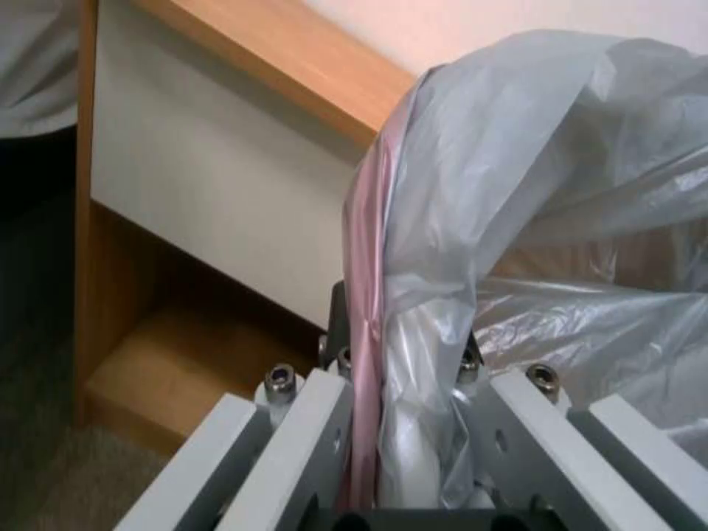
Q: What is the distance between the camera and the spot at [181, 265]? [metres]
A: 0.612 metres.
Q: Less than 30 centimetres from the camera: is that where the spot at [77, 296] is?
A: No.
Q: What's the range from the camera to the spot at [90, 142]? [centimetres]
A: 32.9 centimetres.
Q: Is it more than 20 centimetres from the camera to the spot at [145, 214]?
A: Yes.
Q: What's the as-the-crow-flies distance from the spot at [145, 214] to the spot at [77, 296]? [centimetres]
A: 12.9 centimetres.
